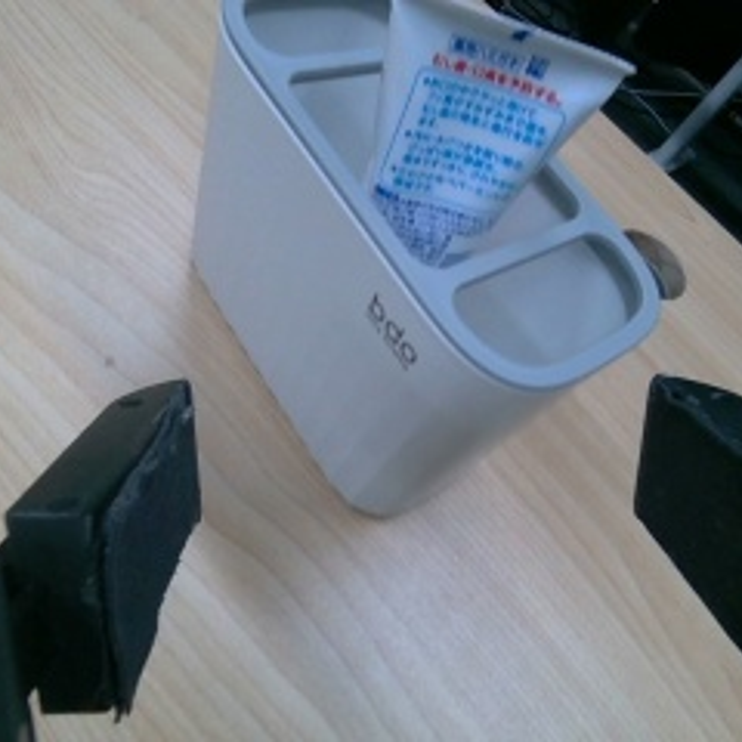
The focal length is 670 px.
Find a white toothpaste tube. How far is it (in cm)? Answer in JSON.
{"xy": [493, 85], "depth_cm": 16.6}
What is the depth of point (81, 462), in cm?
7.4
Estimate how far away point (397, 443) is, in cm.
20.2
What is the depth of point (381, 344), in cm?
18.4
